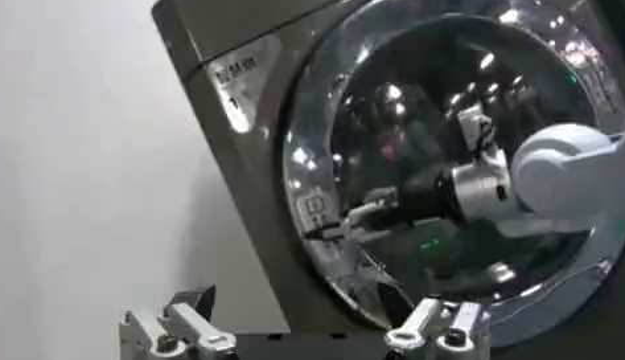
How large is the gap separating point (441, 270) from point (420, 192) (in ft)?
0.618

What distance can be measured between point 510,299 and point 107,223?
1107mm

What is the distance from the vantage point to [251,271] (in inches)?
50.25

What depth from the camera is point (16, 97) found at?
1.308 meters

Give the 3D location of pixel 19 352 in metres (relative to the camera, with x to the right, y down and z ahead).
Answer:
(-0.890, 0.523, 1.237)

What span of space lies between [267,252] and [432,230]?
256 mm

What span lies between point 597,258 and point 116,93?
1274 mm

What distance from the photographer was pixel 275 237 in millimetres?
691

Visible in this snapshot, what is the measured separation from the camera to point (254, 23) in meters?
0.703

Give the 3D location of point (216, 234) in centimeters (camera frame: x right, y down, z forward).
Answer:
(-29.0, 16.4, 128.4)

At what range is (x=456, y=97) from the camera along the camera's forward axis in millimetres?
715

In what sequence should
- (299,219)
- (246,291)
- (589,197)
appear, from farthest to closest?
(246,291) > (299,219) > (589,197)

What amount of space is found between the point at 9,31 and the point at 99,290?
2.854 ft

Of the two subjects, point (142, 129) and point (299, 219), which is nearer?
point (299, 219)

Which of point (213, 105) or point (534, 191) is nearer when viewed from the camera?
point (534, 191)

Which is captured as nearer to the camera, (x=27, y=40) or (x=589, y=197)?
(x=589, y=197)

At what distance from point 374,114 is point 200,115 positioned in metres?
0.286

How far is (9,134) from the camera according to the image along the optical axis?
1298 mm

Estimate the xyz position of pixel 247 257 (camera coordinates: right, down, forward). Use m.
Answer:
(-0.194, 0.230, 1.281)

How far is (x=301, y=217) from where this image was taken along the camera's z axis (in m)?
0.647

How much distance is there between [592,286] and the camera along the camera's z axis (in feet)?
2.198

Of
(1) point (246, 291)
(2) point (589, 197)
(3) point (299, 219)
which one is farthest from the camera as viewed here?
(1) point (246, 291)

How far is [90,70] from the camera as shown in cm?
132.1
